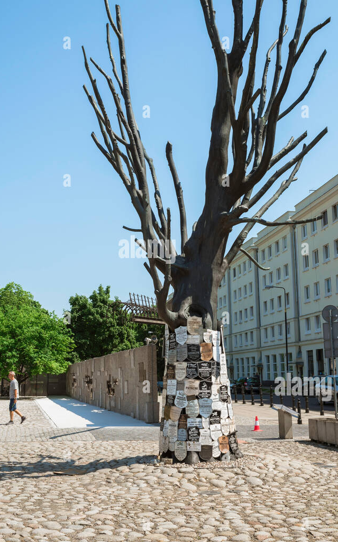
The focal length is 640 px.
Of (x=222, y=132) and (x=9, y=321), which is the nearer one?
(x=222, y=132)

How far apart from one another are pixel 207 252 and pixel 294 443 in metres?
5.14

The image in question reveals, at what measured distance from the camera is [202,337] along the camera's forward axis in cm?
985

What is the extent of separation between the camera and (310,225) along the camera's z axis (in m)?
54.6

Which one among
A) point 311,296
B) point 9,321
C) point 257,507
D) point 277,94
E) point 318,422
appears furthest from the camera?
point 311,296

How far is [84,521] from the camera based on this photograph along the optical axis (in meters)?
6.33

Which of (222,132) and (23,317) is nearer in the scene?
(222,132)

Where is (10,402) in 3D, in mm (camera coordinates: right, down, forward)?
(-5040, 4198, 20126)

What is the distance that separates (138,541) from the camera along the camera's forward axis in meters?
5.56

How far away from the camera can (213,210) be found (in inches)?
409

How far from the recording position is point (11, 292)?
176 ft

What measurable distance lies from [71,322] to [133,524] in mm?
53674

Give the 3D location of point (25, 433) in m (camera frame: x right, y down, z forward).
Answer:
(-3.76, 4.26, 16.56)

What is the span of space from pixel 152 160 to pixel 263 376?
5944 centimetres

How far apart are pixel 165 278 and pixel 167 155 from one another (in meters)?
2.68

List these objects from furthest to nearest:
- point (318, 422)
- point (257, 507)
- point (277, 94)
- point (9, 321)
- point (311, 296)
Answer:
point (311, 296)
point (9, 321)
point (318, 422)
point (277, 94)
point (257, 507)

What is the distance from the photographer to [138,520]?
21.0 feet

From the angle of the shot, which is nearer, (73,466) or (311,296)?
(73,466)

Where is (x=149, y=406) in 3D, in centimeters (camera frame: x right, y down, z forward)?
(-57, 404, 1899)

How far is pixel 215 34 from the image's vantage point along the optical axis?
10.3 meters

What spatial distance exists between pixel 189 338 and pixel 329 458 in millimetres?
3279

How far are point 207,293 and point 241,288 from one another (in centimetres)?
6782

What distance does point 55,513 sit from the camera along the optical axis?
6698 mm
